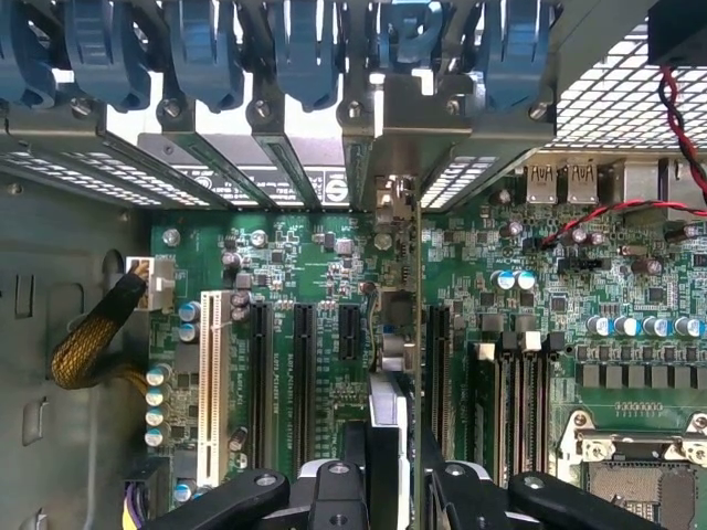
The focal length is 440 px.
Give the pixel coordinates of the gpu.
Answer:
(387, 403)

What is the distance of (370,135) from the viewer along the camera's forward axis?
0.098 metres

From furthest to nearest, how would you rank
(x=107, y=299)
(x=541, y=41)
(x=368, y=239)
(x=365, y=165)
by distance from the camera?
(x=368, y=239), (x=107, y=299), (x=365, y=165), (x=541, y=41)

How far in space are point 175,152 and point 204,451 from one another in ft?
0.440

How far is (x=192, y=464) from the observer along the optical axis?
198mm

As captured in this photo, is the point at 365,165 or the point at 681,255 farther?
the point at 681,255

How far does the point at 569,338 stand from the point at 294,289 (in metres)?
0.132

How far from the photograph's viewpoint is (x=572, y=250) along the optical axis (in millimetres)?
204

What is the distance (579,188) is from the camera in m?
0.190

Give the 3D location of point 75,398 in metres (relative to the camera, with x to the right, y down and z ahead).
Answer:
(-0.107, 0.049, 0.166)

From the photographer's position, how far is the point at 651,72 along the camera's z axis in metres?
0.106

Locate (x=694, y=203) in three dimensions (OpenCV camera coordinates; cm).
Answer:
(13.9, -2.7, 17.5)

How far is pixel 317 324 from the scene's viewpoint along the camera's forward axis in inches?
8.10

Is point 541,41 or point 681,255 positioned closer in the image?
point 541,41

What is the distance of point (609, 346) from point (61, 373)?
0.224 meters

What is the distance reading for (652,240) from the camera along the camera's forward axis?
0.204m

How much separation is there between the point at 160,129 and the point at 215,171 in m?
0.032

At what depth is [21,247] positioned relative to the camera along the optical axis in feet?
0.454
